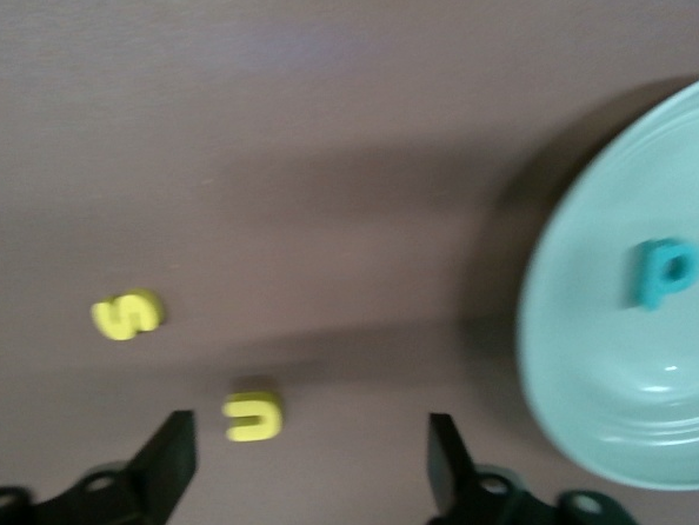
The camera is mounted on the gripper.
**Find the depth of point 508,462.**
I'd estimate 0.244 m.

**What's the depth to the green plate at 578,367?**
It's about 0.217 m away.

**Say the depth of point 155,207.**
Close to 0.189 m.

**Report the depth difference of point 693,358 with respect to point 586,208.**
It's 0.036 m farther away.

